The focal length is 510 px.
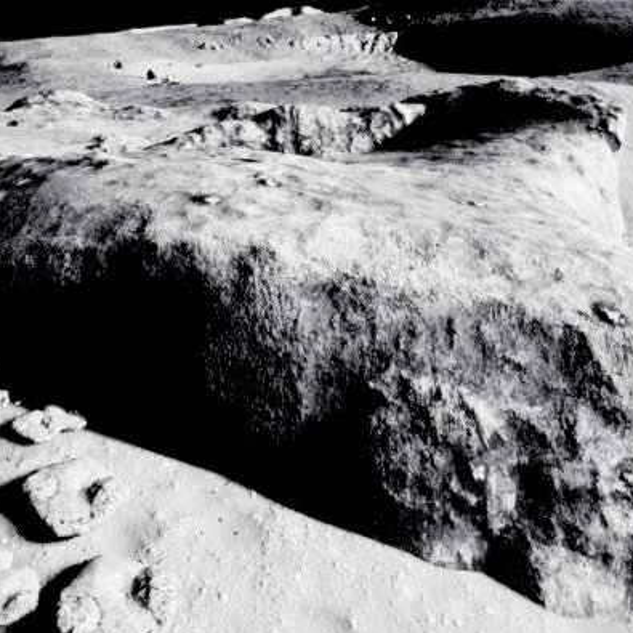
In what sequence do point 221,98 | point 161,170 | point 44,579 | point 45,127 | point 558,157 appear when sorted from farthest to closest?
point 221,98 > point 45,127 > point 558,157 > point 161,170 > point 44,579

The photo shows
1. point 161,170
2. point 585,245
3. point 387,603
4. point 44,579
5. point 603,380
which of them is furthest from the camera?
point 161,170

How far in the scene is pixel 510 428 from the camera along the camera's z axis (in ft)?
20.4

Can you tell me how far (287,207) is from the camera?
800 centimetres

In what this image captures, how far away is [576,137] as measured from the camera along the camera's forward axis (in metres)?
17.4

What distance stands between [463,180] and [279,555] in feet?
34.7

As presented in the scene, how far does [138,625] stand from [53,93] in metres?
39.2

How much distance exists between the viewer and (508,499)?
5902mm

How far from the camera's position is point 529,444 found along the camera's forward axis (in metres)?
6.19

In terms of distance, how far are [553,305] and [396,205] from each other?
10.4 feet

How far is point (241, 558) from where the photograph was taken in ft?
16.5

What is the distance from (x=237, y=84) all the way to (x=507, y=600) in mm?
77374

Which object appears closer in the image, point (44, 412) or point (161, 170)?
point (44, 412)

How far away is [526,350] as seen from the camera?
6.54 metres

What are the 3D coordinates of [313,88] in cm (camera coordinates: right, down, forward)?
(-30, -2274, 5377)

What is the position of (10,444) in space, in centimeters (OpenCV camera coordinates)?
(-346, 146, 572)

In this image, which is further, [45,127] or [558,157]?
[45,127]

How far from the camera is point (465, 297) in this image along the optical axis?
6.71 m

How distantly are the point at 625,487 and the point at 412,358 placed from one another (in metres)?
3.01

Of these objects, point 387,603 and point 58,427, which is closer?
point 387,603

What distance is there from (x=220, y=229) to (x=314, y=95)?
4637 centimetres

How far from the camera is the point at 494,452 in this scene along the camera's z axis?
19.7ft

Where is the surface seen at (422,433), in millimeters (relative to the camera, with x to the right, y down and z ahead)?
(1254, 1395, 5966)
